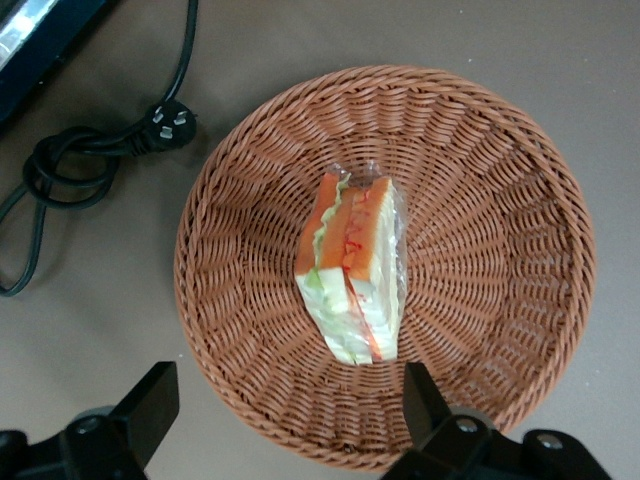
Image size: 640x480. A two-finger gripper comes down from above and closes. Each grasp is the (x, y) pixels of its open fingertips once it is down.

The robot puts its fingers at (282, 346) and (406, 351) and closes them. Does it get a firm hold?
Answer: No

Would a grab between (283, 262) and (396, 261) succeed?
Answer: Yes

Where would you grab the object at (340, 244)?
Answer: [[267, 288], [422, 289]]

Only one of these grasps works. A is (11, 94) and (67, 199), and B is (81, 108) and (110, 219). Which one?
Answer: B

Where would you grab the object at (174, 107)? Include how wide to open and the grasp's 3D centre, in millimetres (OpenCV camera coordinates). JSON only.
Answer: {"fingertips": [[59, 119], [151, 174]], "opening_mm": 84, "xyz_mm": [-175, -79, 311]}

